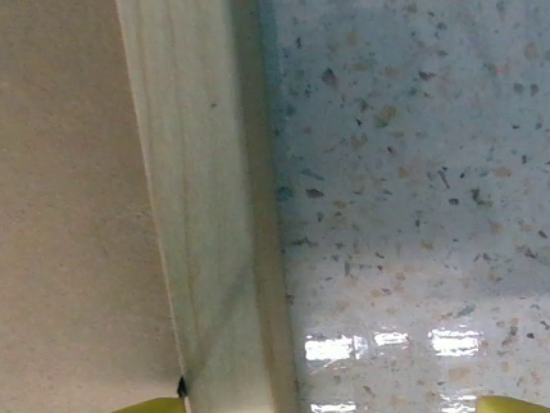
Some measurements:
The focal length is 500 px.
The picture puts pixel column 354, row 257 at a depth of 0.111 m.
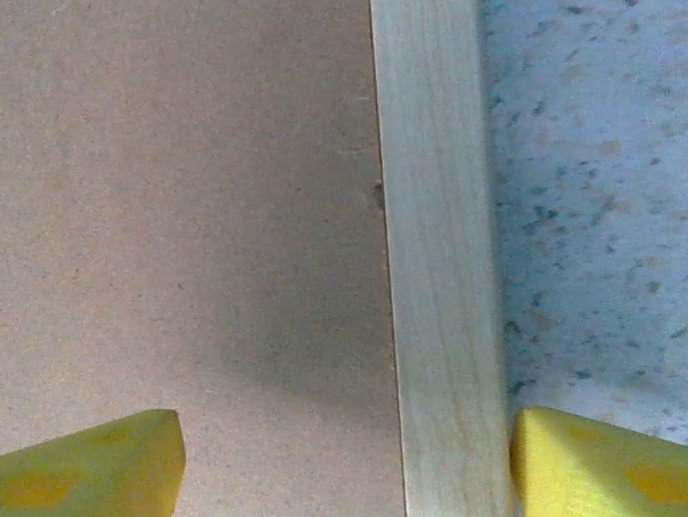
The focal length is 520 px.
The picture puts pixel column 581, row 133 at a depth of 0.103 m.
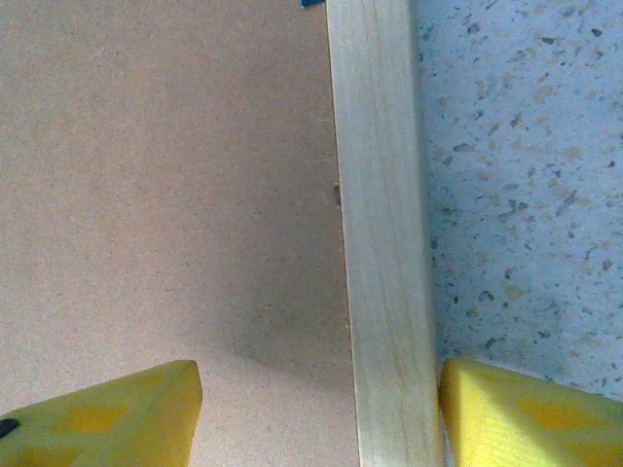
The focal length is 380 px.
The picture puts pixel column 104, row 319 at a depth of 0.138 m.
